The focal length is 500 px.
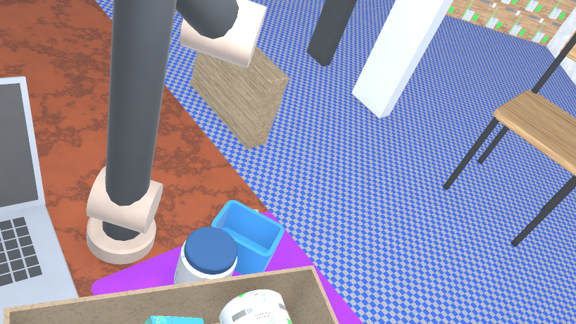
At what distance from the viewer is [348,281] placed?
177.6 centimetres

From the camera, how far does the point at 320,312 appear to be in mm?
710

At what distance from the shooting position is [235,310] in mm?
642

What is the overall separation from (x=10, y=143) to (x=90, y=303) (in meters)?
0.308

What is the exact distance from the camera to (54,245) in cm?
75.5

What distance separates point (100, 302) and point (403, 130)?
2188 millimetres

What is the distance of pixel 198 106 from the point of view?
87.74 inches

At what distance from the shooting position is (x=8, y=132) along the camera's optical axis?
74.6 cm

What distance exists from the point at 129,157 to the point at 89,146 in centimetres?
34.4

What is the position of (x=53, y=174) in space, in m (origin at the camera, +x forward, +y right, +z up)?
(0.864, -0.409, -0.021)

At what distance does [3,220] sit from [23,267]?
9.3 cm

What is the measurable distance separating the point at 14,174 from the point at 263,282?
16.50 inches

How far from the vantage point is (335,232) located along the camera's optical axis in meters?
1.931

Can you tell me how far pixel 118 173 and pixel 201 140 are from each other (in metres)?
0.386

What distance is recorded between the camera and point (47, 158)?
88.6 cm

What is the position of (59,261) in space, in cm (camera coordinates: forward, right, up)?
(73.8, -34.0, -14.8)

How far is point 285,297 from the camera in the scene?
2.526 feet

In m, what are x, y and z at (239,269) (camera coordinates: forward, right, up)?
(0.826, -0.080, -0.178)
